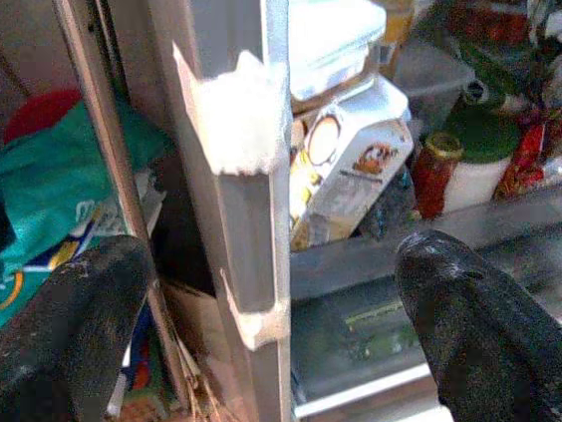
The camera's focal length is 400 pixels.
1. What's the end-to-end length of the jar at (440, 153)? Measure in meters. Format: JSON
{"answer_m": 0.087}
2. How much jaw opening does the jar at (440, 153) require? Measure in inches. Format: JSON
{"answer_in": 1.4}
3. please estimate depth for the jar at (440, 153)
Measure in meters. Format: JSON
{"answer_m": 0.393}
